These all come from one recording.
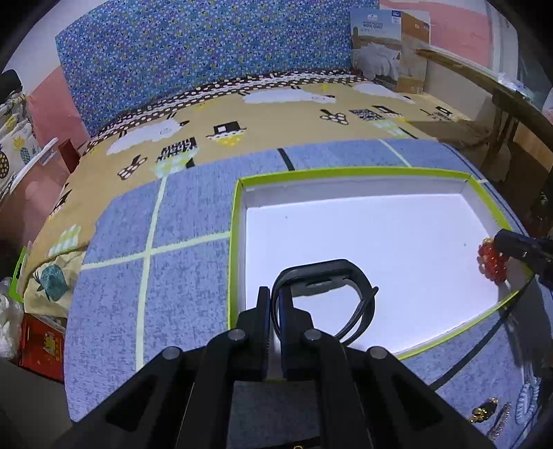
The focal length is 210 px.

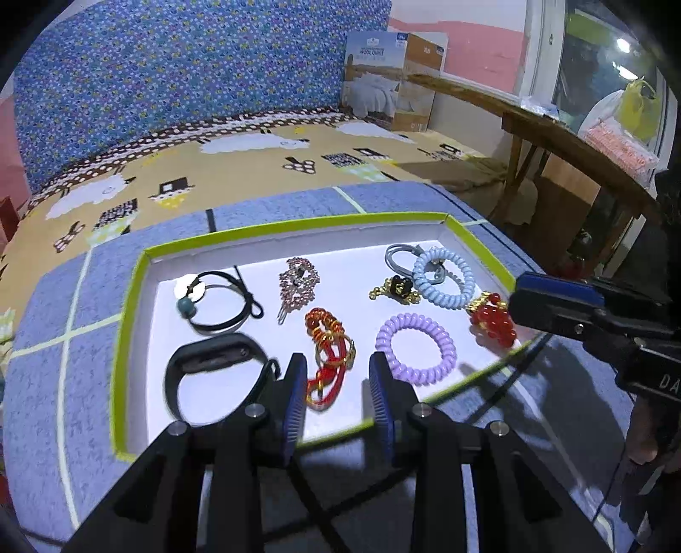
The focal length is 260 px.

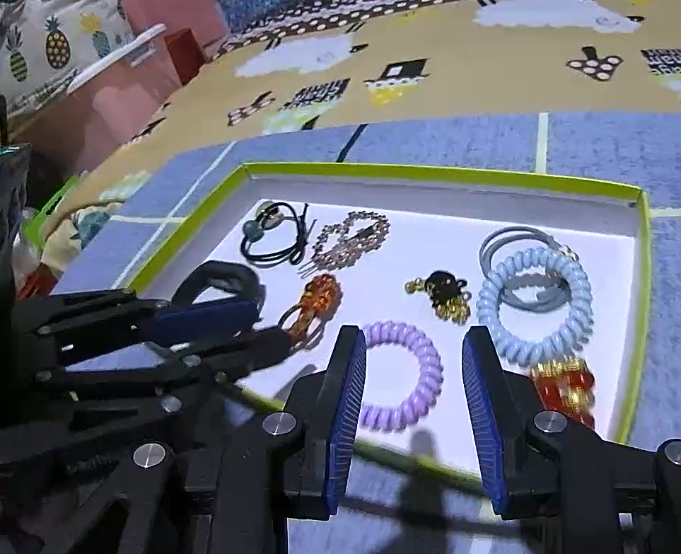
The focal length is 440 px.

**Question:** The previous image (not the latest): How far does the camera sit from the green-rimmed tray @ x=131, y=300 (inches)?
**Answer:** 5.1 inches

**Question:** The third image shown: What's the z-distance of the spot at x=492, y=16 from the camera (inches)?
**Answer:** 28.3 inches

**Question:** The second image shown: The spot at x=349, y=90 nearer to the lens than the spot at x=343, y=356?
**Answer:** No

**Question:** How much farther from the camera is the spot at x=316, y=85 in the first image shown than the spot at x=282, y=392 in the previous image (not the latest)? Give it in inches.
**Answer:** 27.9 inches

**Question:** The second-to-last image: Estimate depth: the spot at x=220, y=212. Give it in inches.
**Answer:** 10.0 inches

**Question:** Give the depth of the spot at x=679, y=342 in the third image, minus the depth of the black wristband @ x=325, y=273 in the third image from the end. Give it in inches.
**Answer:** 0.8 inches

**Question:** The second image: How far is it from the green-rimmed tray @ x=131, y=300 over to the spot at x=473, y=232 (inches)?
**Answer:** 13.6 inches

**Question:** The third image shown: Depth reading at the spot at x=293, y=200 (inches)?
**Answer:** 12.5 inches

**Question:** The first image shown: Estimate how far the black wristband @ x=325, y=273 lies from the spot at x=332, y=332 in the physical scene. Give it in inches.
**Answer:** 1.5 inches

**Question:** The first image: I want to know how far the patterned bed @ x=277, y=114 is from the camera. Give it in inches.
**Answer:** 21.5 inches

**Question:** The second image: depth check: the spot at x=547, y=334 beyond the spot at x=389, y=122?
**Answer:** No

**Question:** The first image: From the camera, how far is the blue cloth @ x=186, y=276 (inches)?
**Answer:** 6.2 inches

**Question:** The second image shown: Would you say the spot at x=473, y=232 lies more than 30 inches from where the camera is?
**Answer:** No

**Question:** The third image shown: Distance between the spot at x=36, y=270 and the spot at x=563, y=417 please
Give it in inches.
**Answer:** 44.5 inches

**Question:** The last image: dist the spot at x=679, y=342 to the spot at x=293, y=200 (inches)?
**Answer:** 10.4 inches

